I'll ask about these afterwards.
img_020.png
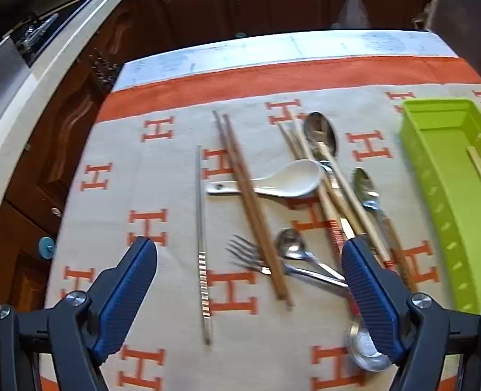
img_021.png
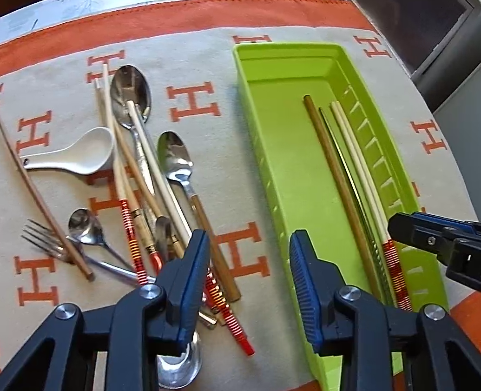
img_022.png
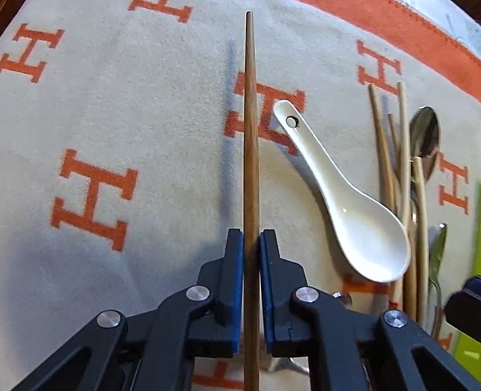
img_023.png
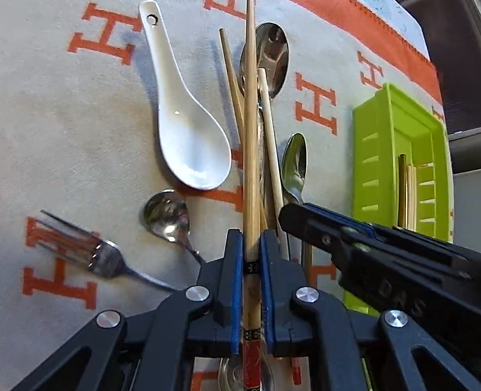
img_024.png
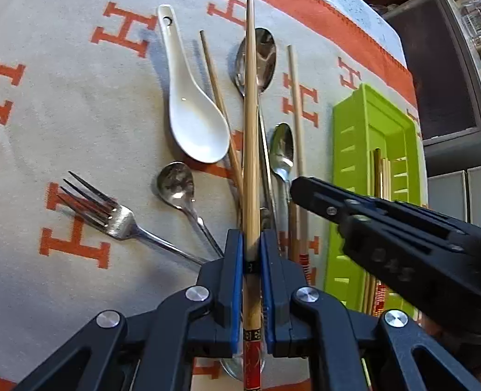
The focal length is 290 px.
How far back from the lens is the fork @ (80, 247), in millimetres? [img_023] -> Roughly 138 mm.
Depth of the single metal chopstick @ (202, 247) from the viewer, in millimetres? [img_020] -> I'd say 275 mm.
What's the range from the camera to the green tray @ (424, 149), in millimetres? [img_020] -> I'd estimate 241 mm.
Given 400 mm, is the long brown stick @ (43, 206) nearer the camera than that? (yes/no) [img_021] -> yes
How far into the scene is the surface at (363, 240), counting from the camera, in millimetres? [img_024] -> Close to 111 mm.
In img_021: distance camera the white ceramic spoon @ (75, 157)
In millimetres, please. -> The camera is 225 mm from the white ceramic spoon @ (75, 157).
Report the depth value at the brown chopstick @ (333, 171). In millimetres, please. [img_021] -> Estimated at 246 mm.
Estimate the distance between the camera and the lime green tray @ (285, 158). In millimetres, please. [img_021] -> The camera is 248 mm from the lime green tray @ (285, 158).
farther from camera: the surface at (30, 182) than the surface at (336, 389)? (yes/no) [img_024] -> yes
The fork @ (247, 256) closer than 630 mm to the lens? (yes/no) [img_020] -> yes
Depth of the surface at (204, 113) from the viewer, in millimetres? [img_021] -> Close to 258 mm.
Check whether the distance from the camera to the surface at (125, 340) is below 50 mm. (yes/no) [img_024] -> no
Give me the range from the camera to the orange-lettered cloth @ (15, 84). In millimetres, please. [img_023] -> 124 mm from the camera.
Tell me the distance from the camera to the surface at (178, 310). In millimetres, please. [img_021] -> Estimated at 76 mm.
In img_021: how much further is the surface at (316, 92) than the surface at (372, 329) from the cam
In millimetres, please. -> I'd say 216 mm.
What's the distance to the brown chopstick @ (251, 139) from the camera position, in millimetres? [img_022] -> I'd say 133 mm.
